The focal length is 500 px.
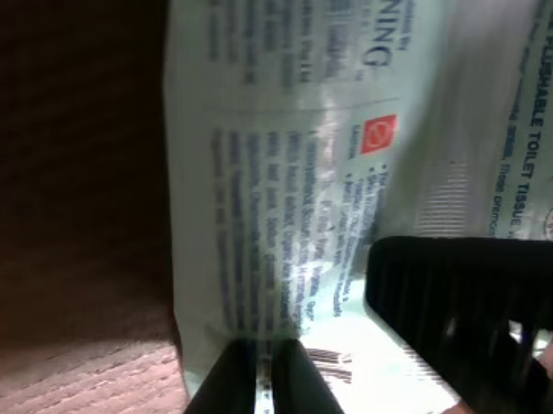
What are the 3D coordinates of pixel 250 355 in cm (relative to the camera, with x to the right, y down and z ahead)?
(-0.5, 2.6, 8.7)

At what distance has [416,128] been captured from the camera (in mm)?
71

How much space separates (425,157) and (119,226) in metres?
0.050

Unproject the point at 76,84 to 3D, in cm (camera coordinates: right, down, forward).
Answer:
(-2.9, -1.8, 7.0)

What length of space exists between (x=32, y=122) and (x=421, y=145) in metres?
0.057

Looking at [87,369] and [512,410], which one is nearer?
[512,410]

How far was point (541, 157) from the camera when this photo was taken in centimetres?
8.2

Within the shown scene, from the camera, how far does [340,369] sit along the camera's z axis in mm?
97

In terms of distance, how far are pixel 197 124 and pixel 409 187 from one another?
0.034 meters

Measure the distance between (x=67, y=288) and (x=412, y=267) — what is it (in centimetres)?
5.6

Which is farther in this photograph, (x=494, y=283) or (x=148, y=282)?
(x=148, y=282)

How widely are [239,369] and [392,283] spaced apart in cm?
2.9

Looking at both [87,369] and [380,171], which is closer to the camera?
[380,171]

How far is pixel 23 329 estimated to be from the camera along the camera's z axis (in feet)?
0.272

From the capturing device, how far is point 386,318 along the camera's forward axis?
3.18 inches

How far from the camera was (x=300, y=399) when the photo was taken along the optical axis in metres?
0.070

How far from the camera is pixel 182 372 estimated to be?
101 mm

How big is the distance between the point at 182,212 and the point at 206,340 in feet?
0.087

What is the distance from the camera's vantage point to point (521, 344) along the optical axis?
73mm

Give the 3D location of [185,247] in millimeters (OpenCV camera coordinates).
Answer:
(-15, 6, 78)

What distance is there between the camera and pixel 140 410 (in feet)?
0.332
